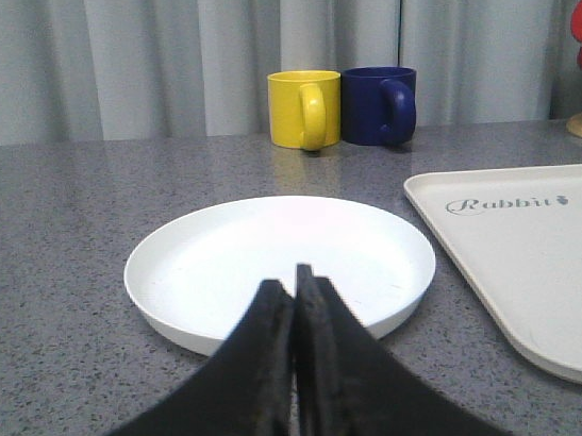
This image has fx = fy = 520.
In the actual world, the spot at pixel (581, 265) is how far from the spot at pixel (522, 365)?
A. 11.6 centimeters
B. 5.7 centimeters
A.
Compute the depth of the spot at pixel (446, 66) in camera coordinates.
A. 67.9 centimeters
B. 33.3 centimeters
A.
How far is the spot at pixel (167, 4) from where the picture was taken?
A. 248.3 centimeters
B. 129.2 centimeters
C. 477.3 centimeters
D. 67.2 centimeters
D.
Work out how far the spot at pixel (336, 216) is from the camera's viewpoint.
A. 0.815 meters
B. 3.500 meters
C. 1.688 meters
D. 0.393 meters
D.
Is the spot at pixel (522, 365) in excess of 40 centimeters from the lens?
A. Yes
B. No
B.
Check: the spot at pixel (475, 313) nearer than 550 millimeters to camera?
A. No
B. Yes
B.
